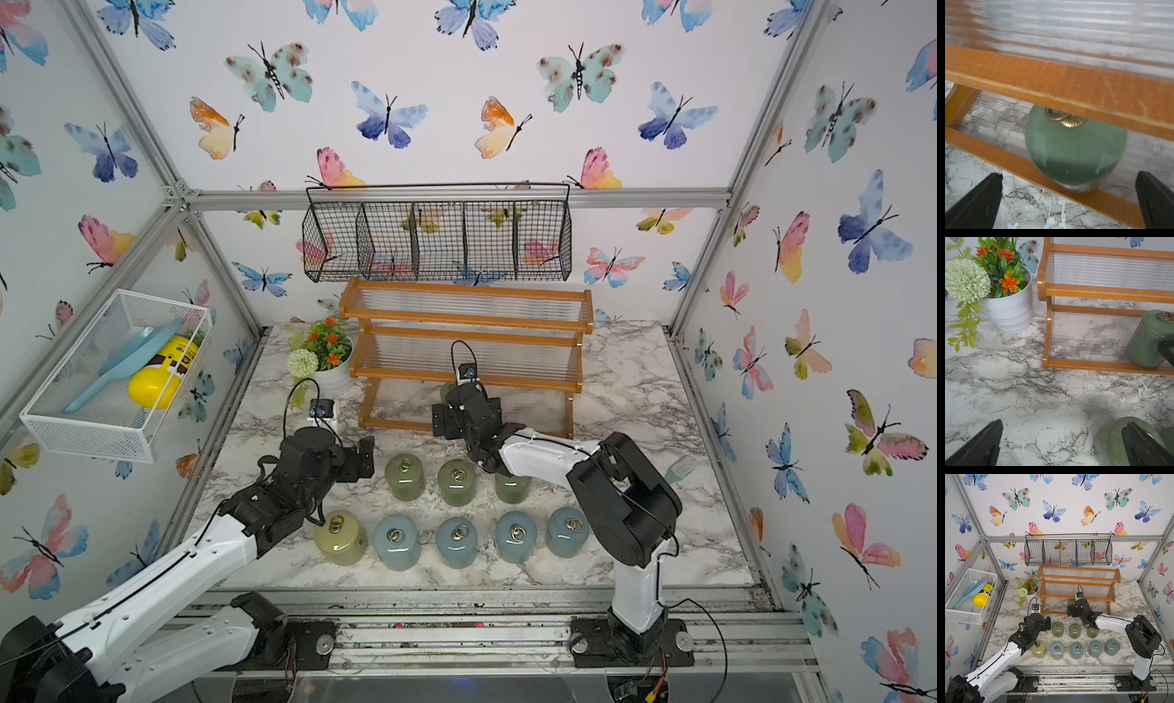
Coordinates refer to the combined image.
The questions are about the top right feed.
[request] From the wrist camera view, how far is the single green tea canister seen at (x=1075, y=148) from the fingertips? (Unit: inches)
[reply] 0.8 in.
